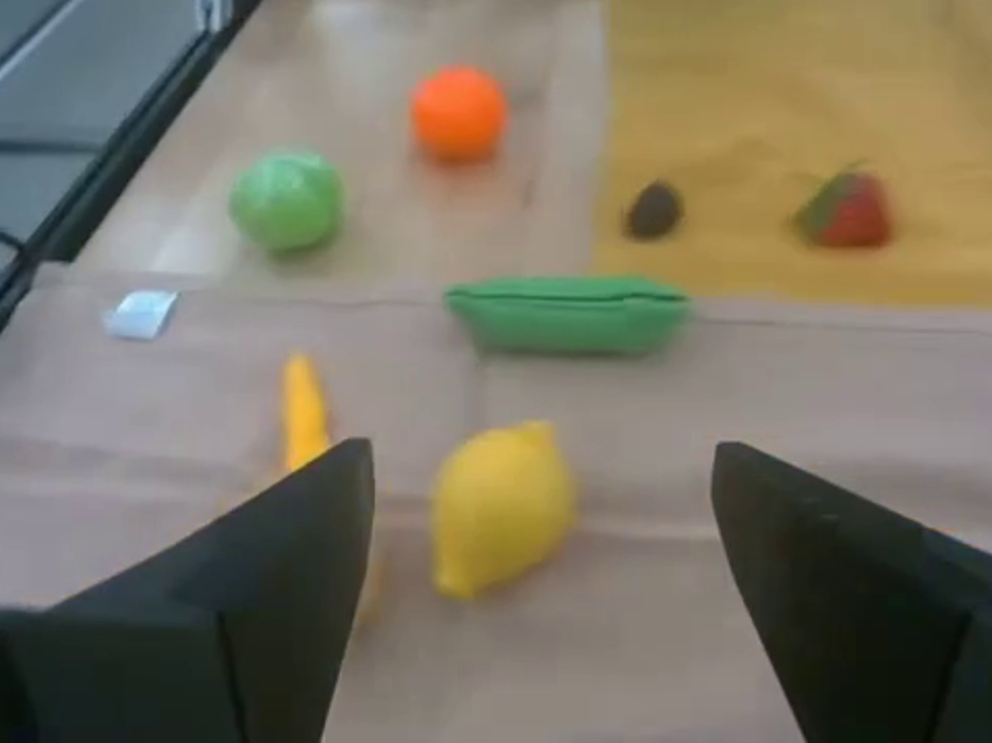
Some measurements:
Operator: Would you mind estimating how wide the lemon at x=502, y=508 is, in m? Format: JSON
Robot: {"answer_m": 0.047}
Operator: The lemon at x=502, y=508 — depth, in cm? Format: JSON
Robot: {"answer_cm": 20.1}
